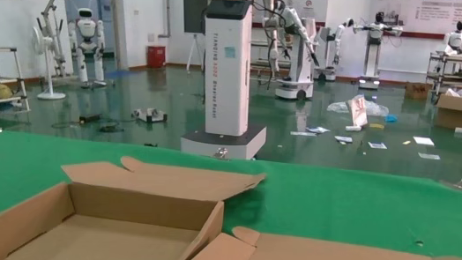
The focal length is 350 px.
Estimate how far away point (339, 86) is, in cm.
688.8
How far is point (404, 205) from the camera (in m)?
0.633
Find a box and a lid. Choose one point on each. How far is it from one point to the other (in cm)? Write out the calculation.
Box: pixel (99, 244), depth ≈ 46.2 cm
Lid: pixel (161, 180), depth ≈ 62.3 cm
Offset across the image ≈ 8.2 cm
Depth offset = 62.3 - 46.2 = 16.1 cm
Total distance = √(offset across the image² + depth offset²) = √(8.2² + 16.1²) = 18.1 cm
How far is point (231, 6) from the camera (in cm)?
241.0
